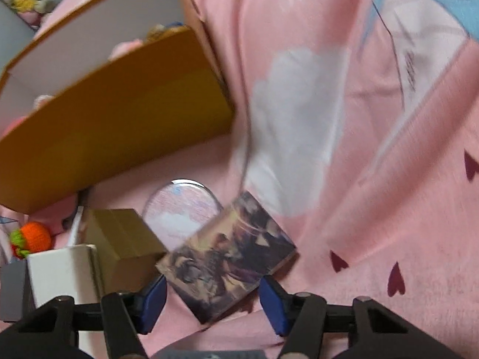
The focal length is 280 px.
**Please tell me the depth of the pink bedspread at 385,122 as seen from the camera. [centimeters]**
Estimated at 12.3 cm.

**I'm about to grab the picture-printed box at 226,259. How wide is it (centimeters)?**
I'd estimate 5.9 cm.

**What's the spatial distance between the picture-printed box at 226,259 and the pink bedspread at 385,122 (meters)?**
That's roughly 0.136 m.

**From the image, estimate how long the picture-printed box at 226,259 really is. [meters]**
0.087 m or so.

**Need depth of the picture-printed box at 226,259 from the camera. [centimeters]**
Around 19.3 cm.

